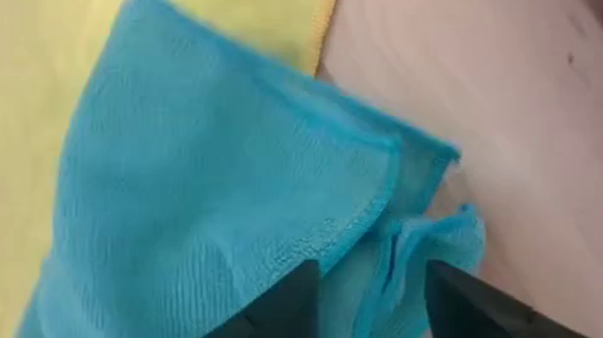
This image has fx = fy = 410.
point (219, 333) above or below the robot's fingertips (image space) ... below
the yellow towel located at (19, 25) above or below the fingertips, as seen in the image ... above
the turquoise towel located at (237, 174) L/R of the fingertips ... left
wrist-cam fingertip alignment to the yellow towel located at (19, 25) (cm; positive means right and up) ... -17.8, +6.9
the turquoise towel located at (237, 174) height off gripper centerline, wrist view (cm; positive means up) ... +1.3
